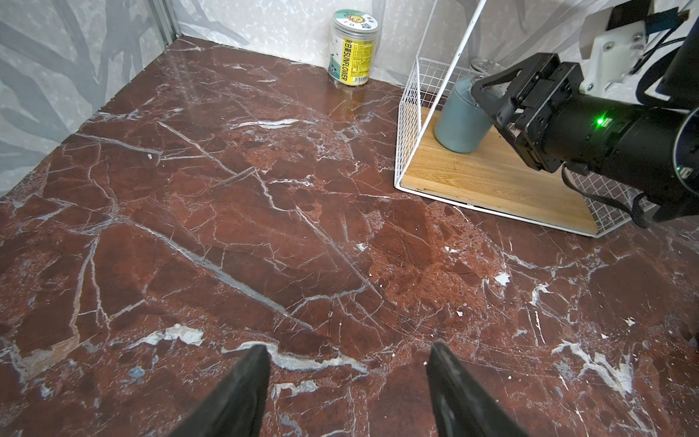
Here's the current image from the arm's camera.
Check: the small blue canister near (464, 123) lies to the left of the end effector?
no

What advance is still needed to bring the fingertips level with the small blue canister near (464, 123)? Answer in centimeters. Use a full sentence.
The approach-axis offset between the TCP and the small blue canister near (464, 123) is 31.4cm.

